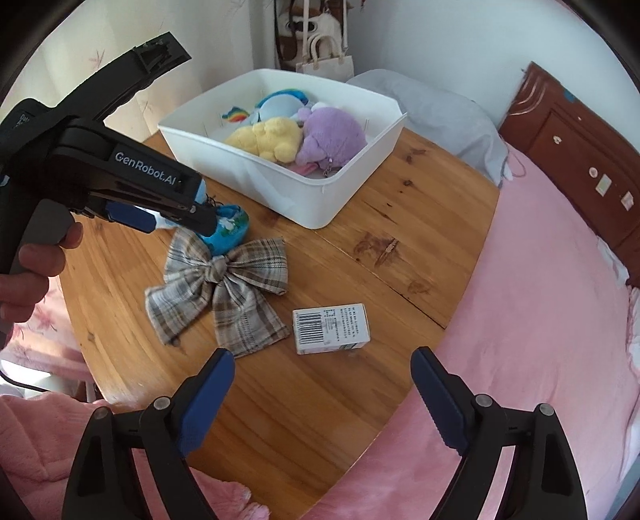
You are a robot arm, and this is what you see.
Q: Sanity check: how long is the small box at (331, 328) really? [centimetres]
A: 5.8 centimetres, roughly.
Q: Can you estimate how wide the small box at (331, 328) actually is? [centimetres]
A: About 3.5 centimetres across.
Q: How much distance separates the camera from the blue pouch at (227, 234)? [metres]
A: Looks like 0.230 metres.
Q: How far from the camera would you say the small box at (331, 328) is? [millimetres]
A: I'd estimate 186 millimetres.
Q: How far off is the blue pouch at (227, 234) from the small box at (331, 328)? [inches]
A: Around 5.4 inches, point to point.
